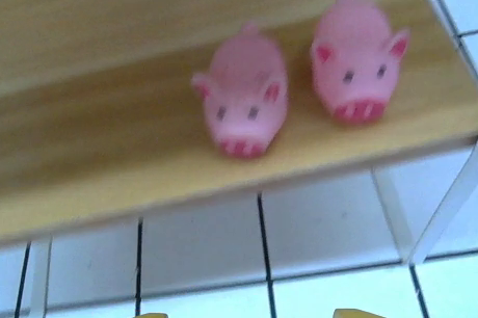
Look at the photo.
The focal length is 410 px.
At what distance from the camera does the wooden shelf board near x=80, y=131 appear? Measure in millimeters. About 180 millimeters.
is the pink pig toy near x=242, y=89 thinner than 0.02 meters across No.
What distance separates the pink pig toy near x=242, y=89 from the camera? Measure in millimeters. About 142 millimeters.
